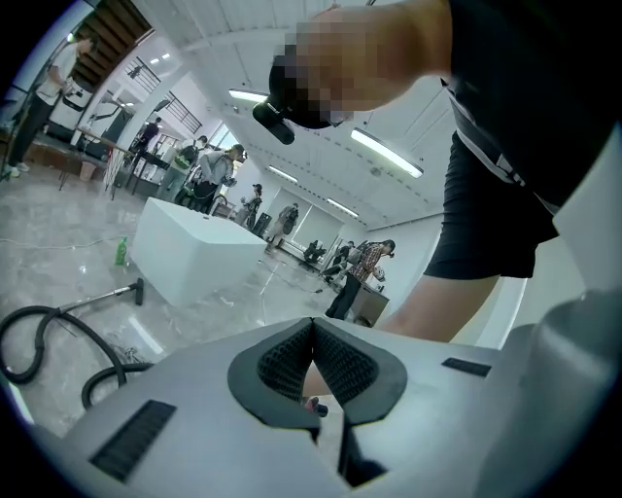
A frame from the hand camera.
What depth does the camera see the surface at (305, 209) at?
A: 5.2 m B: 8.9 m

A

Find the distance between the surface at (244, 238) and the camera.
A: 2.7 m B: 1.7 m

B

Camera-to-surface at (375, 308) range?
A: 5.0 m B: 2.8 m C: 1.6 m

B

